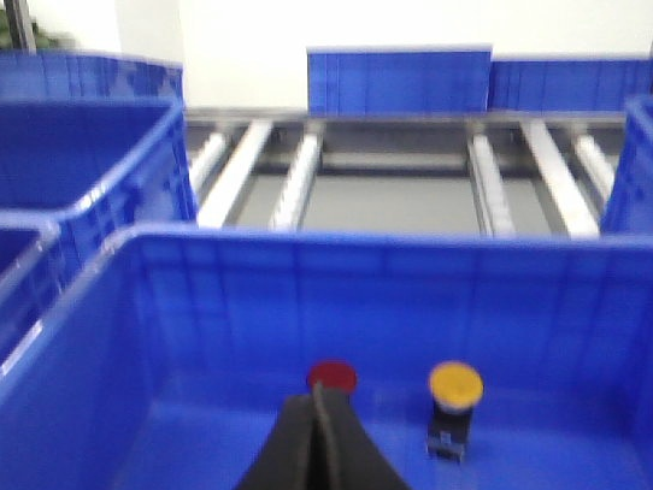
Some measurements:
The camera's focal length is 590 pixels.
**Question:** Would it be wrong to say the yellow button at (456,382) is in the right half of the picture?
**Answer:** no

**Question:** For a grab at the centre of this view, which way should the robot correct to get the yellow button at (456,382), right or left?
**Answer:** right

